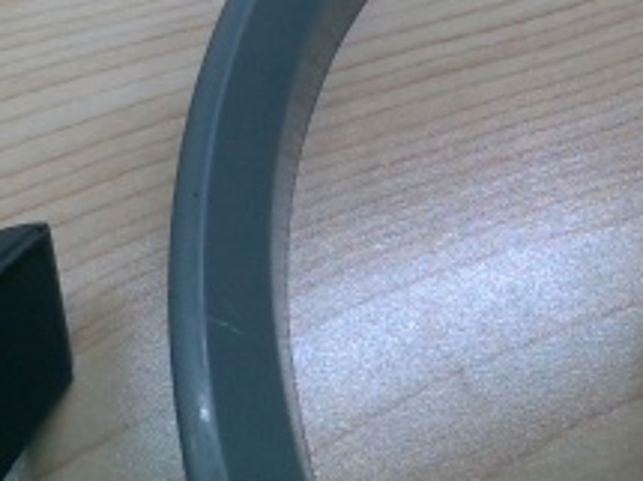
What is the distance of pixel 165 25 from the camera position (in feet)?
0.401

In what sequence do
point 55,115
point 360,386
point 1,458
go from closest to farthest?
point 1,458, point 360,386, point 55,115

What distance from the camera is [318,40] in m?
0.104

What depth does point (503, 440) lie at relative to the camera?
3.55 inches

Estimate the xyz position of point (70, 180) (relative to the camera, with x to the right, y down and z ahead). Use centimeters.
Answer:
(-4.2, -1.0, 10.9)

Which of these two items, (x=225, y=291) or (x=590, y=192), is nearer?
(x=225, y=291)

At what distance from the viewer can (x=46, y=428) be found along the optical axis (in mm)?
92

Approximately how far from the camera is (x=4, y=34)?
0.121 metres

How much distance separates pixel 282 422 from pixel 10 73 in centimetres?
8.4

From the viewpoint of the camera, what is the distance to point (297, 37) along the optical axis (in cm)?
9.7

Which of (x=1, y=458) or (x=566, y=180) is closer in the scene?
(x=1, y=458)

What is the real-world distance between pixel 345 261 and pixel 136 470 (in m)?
0.043

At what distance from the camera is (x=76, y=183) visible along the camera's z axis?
0.108m

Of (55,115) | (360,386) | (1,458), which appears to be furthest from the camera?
(55,115)

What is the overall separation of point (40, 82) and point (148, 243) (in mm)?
39

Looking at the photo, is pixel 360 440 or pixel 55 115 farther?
pixel 55 115

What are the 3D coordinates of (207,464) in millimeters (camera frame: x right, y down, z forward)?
(-12, 24, 68)

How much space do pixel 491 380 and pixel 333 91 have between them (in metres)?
0.057

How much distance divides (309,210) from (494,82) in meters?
0.042

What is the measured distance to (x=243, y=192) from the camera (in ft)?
0.277

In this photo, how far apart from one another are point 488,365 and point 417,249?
0.069 ft

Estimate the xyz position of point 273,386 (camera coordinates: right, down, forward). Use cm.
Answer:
(-0.6, 1.7, 7.6)

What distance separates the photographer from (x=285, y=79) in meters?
0.094
